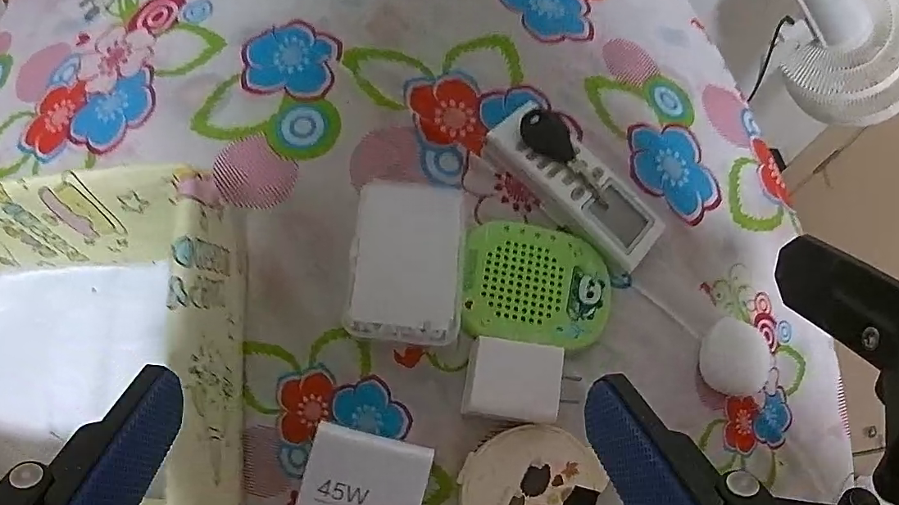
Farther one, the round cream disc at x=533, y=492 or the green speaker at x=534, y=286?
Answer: green speaker
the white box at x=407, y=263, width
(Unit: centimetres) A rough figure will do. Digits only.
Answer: 5
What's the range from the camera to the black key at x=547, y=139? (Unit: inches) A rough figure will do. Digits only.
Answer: 11
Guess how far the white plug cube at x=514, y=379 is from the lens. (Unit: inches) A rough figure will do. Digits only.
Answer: 9
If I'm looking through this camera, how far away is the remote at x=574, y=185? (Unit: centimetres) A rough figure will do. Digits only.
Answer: 29
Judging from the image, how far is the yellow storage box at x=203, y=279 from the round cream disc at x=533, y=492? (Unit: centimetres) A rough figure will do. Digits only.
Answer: 19
